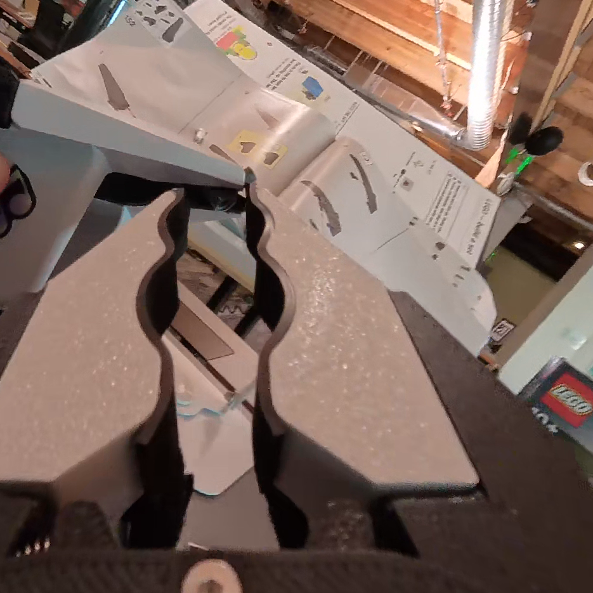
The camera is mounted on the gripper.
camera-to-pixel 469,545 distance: 6 centimetres
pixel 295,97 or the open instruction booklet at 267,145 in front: the open instruction booklet at 267,145
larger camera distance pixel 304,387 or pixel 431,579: pixel 304,387
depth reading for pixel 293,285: 10 centimetres
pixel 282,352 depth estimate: 8 centimetres
